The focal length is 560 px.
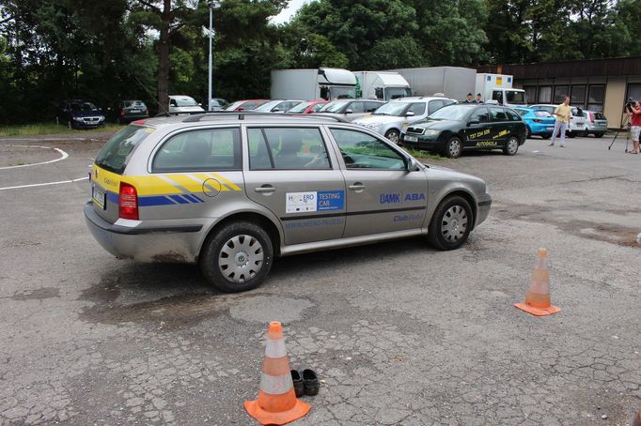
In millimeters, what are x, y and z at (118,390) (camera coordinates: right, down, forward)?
(-1273, 1125, 3543)

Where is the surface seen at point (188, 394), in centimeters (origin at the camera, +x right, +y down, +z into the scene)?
(-83, 114, 351)

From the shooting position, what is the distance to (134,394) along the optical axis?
11.5ft

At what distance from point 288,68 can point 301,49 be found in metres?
2.17

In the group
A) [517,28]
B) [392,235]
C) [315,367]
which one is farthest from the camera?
[517,28]

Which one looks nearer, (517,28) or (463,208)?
(463,208)

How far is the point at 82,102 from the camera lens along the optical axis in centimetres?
3075

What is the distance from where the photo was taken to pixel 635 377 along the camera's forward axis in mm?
3814

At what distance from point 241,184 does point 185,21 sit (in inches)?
844

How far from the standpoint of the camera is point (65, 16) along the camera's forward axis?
100.0 ft

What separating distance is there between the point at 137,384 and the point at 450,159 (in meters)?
13.7

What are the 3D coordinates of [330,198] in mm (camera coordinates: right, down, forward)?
(101, -149, 5730)

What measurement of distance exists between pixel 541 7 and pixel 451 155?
36.5 m

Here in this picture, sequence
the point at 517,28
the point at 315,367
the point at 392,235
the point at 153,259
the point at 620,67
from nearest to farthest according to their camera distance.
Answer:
the point at 315,367
the point at 153,259
the point at 392,235
the point at 620,67
the point at 517,28

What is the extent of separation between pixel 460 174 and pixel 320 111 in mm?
13698

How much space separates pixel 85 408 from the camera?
3.35m

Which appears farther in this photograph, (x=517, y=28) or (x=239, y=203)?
(x=517, y=28)

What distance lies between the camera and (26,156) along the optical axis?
51.9ft

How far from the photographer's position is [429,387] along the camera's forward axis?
144 inches

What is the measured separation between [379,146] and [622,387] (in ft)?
11.5

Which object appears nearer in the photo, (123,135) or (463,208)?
(123,135)

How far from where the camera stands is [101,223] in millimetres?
5180

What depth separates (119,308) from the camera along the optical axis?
492 centimetres
